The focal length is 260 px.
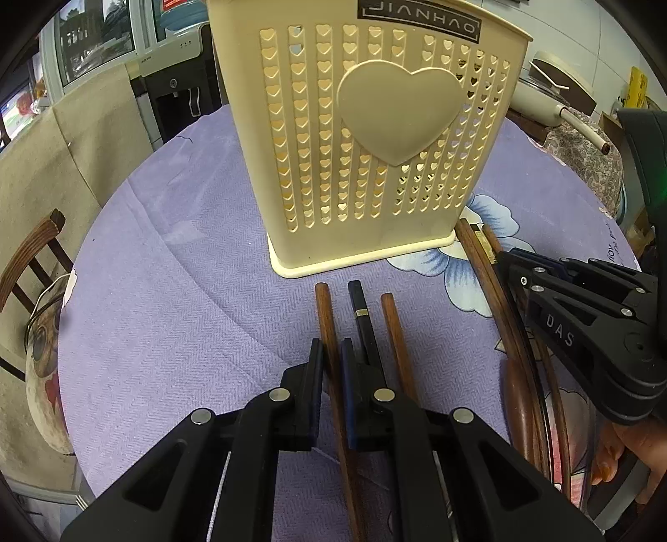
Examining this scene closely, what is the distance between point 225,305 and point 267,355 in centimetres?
4.3

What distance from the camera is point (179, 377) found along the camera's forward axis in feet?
0.389

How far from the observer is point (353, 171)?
0.108 meters

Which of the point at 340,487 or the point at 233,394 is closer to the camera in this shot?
the point at 340,487

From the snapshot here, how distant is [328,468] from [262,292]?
105 mm

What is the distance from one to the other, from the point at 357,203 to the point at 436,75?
0.246 ft

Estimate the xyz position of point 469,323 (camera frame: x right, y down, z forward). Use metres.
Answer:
(0.082, 0.026, 0.137)

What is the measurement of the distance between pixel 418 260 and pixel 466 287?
0.037 metres

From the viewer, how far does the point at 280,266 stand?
157 millimetres

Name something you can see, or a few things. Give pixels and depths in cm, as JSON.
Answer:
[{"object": "black chopstick", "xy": [361, 313], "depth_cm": 13.5}, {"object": "cream utensil holder", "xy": [375, 138], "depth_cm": 9.3}]

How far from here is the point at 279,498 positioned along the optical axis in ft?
0.280

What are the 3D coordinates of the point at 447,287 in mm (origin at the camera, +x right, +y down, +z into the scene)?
(73, 4, 152)

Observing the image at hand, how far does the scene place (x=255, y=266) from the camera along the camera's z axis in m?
0.162

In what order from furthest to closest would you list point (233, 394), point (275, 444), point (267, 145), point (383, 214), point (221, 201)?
point (221, 201) > point (383, 214) > point (233, 394) > point (267, 145) > point (275, 444)

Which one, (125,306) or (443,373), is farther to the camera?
(125,306)

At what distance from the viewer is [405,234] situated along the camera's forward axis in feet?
0.509

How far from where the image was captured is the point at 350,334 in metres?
0.136

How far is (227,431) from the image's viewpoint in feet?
0.202
